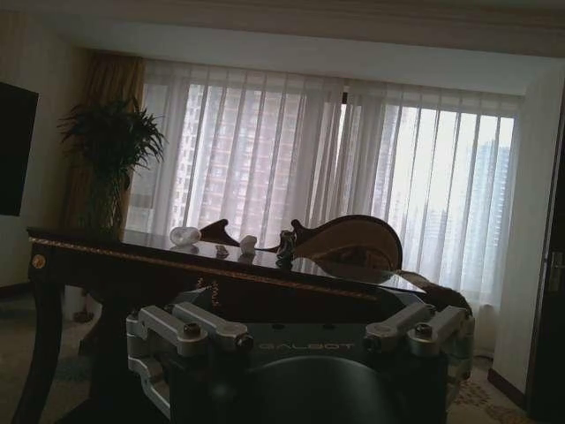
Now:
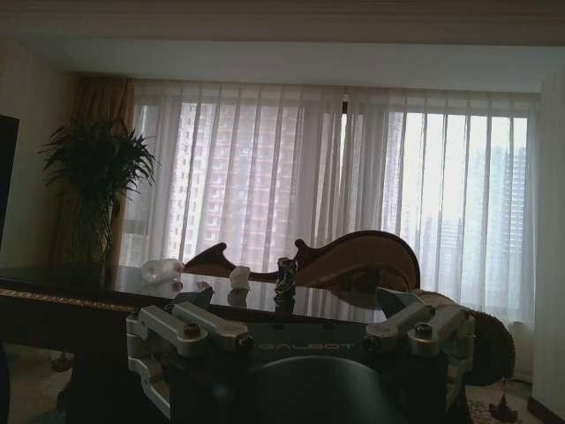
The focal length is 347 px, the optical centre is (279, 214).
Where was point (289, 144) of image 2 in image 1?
[290, 130]
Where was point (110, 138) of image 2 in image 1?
[125, 116]
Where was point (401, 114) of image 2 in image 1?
[397, 107]
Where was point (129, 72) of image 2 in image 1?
[140, 52]
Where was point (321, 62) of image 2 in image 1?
[325, 55]
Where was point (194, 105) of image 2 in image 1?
[202, 87]
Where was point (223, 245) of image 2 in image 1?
[225, 221]
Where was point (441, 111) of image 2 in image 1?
[435, 107]
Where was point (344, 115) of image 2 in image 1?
[344, 105]
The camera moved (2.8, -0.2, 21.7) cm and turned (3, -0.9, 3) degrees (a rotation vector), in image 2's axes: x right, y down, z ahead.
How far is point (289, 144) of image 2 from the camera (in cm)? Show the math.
Same point in image 1: (290, 130)
Lens distortion: small
Corrected for the turn = (290, 130) rotated by (-3, 0.9, -3) degrees = (291, 148)
Parallax in y = 148 - 144 = 4 px, too small to triangulate
Depth by eye ≈ 306.6 cm
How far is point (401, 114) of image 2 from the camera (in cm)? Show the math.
Same point in image 1: (397, 107)
Lens distortion: small
Corrected for the turn = (397, 107) rotated by (-3, 0.9, -3) degrees = (396, 120)
Parallax in y = 120 - 114 = 6 px, too small to triangulate
Depth by eye ≈ 298.8 cm
